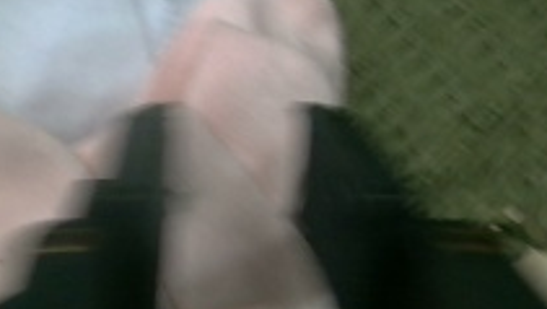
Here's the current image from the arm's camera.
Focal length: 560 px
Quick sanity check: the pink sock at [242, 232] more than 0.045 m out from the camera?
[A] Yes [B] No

A

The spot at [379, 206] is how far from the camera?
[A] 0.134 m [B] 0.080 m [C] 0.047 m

B

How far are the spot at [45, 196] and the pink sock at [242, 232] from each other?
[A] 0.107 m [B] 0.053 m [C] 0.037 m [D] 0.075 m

C

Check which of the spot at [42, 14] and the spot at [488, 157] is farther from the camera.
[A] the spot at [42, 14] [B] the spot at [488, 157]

B

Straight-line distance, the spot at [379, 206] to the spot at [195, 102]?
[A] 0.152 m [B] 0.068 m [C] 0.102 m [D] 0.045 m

B

